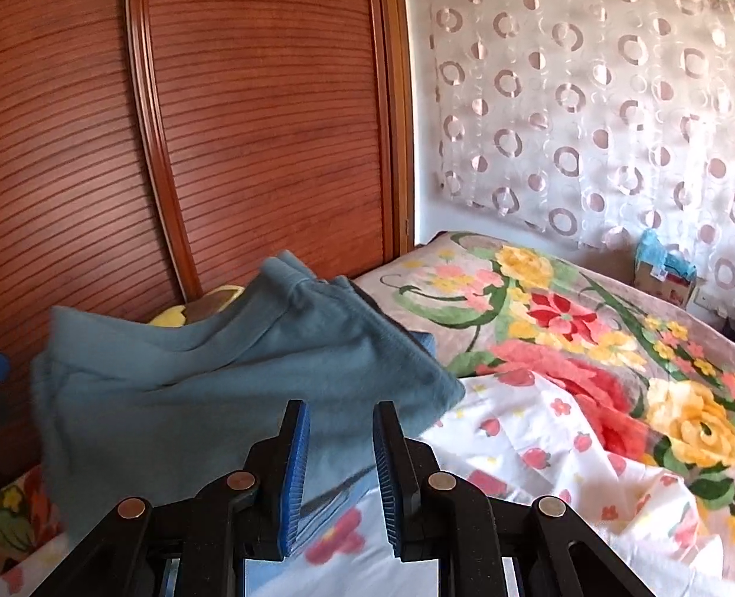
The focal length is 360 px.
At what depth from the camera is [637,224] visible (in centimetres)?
133.4

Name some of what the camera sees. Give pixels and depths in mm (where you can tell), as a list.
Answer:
- wardrobe [107,124]: 495 mm
- pants [225,378]

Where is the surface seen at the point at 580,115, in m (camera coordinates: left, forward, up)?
(-0.940, 1.311, 0.810)

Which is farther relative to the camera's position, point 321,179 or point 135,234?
point 321,179

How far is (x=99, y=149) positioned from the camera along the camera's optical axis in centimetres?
50.1

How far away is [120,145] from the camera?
52.9 centimetres

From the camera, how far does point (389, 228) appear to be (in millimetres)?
1231

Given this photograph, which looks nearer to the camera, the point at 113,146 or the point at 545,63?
the point at 113,146

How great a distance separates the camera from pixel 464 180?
1876 mm

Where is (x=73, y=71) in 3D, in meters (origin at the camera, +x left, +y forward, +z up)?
(0.483, 0.401, 0.405)

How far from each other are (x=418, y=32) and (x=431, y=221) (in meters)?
1.090

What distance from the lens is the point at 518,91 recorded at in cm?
145.2

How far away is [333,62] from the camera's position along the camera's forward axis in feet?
2.696

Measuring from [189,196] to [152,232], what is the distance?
0.343 feet

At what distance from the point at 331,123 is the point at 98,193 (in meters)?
0.588

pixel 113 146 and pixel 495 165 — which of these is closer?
pixel 113 146

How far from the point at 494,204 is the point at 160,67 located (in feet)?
5.380

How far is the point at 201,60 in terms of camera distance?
0.579 metres
